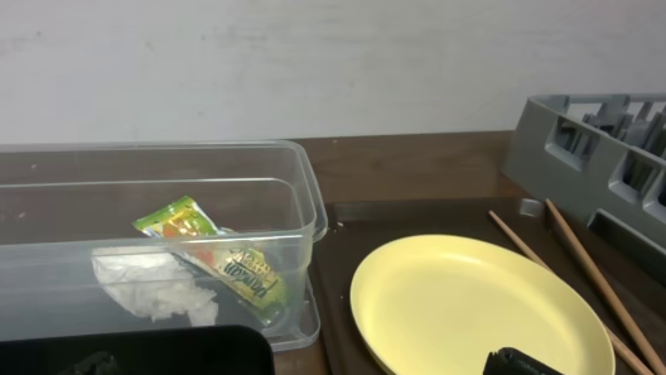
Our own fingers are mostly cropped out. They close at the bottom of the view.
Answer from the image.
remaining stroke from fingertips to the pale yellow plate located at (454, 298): 21 cm
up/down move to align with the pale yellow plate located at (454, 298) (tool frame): down by 13 cm
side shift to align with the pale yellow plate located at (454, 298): right by 13 cm
